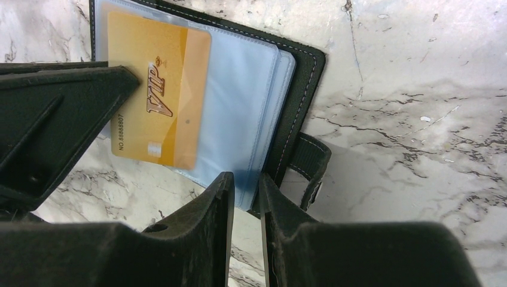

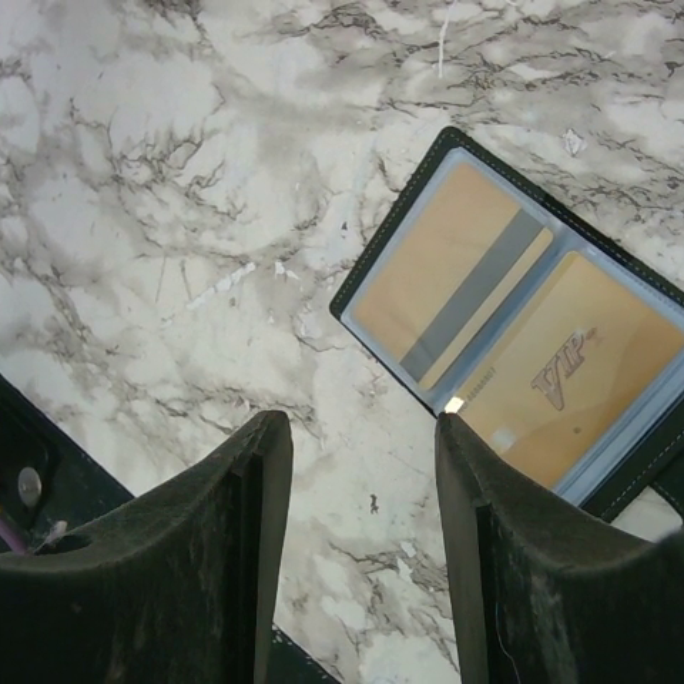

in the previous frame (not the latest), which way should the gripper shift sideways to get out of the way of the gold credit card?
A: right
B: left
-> A
